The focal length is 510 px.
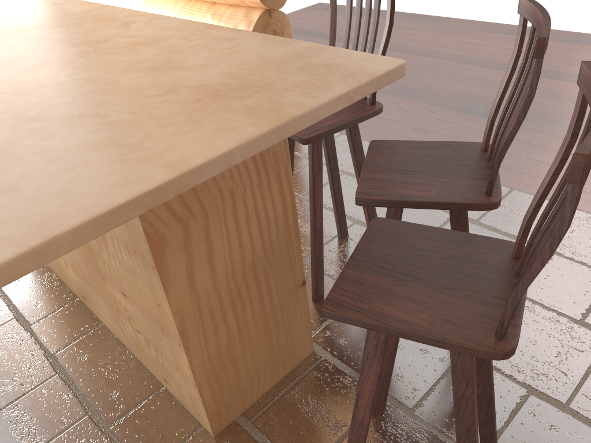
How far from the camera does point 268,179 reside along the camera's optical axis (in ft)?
5.29

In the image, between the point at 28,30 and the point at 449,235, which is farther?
the point at 28,30

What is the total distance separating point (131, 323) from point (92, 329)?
0.54 m

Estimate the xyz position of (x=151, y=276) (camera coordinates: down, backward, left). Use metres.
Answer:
(0.16, -1.49, 0.42)

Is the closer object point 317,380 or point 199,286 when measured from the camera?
point 199,286

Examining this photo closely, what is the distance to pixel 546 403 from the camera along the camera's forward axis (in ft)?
6.12

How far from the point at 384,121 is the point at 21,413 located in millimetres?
3021

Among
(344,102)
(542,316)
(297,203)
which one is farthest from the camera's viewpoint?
(297,203)

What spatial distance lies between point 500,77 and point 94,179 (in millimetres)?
4242

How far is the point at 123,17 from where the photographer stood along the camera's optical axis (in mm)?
2094

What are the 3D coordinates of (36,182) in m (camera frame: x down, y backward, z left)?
(-0.07, -0.98, 0.50)

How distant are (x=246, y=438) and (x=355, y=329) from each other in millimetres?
663

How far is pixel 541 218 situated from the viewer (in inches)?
43.5

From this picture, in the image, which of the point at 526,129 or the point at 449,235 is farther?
the point at 526,129

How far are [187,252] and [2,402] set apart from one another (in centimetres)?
130

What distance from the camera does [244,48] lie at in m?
1.55

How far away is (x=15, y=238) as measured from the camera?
82 cm

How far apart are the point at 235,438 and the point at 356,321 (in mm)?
993

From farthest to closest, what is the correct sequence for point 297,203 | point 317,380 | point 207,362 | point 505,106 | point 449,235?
1. point 297,203
2. point 317,380
3. point 207,362
4. point 505,106
5. point 449,235

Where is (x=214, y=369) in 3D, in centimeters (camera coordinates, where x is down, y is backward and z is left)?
(51, -176, 28)

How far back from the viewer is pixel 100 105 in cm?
128

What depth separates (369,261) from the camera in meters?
1.30

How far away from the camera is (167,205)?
137cm
